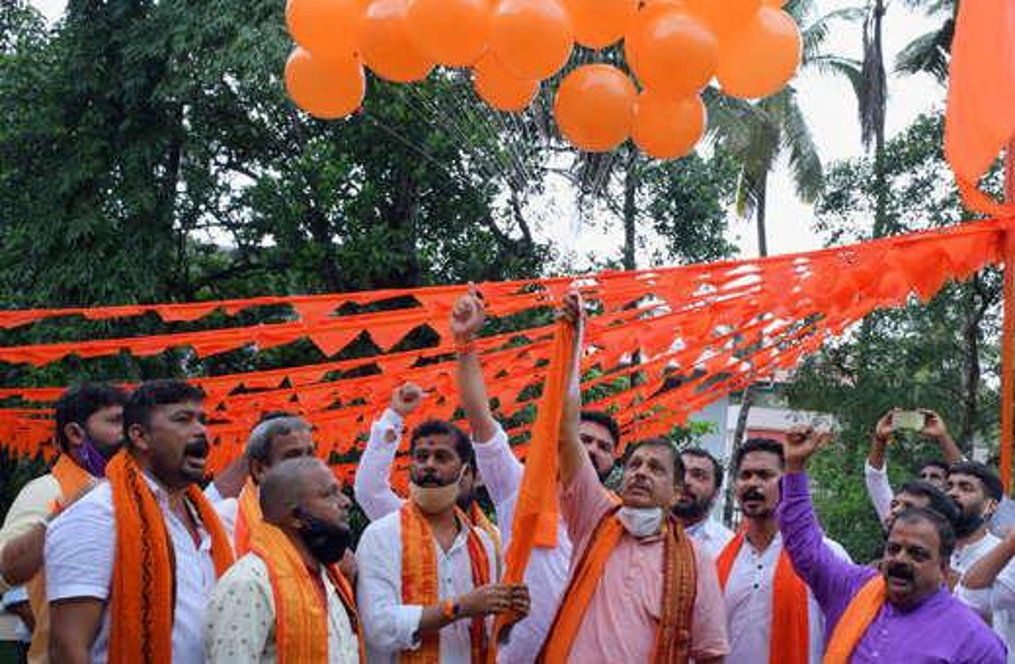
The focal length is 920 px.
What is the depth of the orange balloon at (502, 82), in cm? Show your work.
Edge pixels: (473, 65), (530, 101)
Physical span ≈ 34.2 cm
Span in pixels = √((530 − 473)² + (101 − 65)²) = 67 px
Depth = focal length × physical span ÷ span in pixels = 920 × 34.2 ÷ 67 = 469.6 cm
